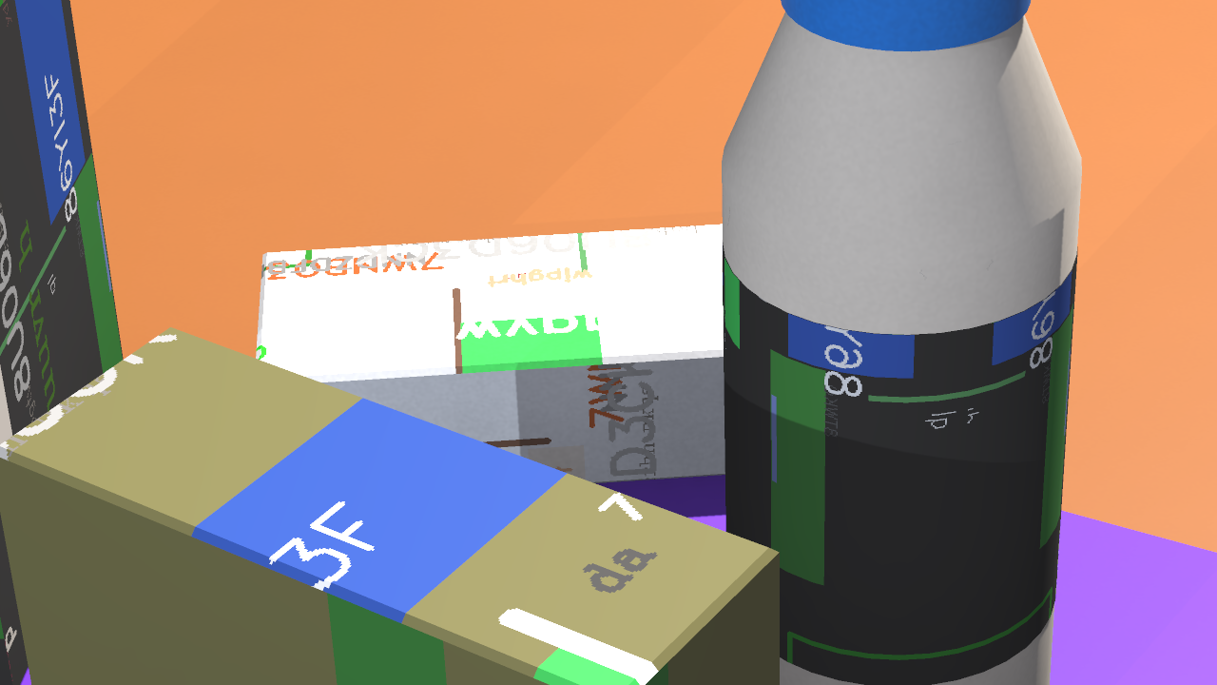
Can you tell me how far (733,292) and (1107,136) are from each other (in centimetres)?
18.7

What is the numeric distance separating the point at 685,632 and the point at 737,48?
287mm

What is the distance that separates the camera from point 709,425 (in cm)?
43.6

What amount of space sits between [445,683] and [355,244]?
0.717ft

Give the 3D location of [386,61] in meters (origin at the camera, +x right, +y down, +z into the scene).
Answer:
(-0.043, -0.055, 0.563)

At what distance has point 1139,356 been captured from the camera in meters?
0.466

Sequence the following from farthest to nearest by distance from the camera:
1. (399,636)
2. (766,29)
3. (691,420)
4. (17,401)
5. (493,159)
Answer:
1. (766,29)
2. (493,159)
3. (691,420)
4. (17,401)
5. (399,636)

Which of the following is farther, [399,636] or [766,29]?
[766,29]

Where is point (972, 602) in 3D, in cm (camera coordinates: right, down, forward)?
(4.7, 3.3, 36.9)

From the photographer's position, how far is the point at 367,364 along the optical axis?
1.407ft

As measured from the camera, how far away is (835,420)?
1.162 ft

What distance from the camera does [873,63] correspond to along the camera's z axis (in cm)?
33.6

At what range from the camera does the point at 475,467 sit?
0.315m

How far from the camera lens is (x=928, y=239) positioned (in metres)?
0.339

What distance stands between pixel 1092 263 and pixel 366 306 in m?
0.129

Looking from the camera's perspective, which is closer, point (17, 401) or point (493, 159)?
point (17, 401)

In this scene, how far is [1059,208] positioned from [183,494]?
11.1 cm

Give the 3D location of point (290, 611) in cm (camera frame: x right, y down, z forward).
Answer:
(-3.3, 2.8, 30.3)

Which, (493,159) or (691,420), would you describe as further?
(493,159)

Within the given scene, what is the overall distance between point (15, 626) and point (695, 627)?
0.470ft

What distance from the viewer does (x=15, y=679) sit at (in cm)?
40.1

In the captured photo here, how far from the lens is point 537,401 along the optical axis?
1.415 ft

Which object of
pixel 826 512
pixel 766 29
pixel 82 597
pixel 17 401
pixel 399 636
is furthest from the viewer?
pixel 766 29
